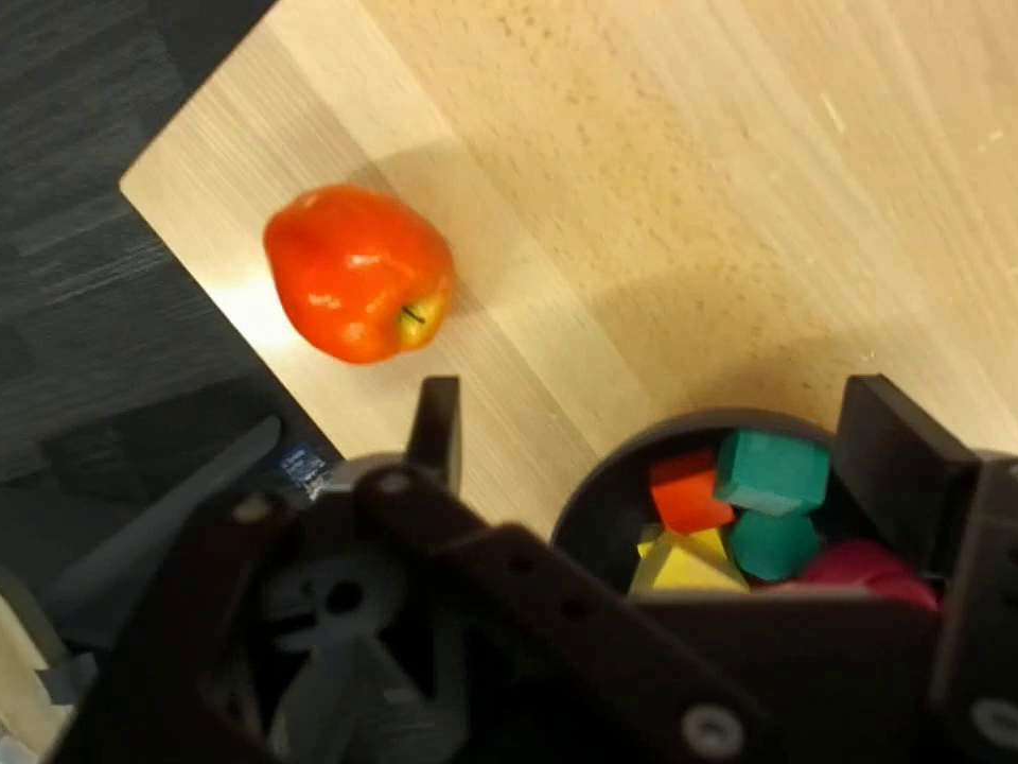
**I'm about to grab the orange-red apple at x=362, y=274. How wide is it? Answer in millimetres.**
Approx. 76 millimetres.

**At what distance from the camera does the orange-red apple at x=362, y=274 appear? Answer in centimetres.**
Approx. 32.5 centimetres.

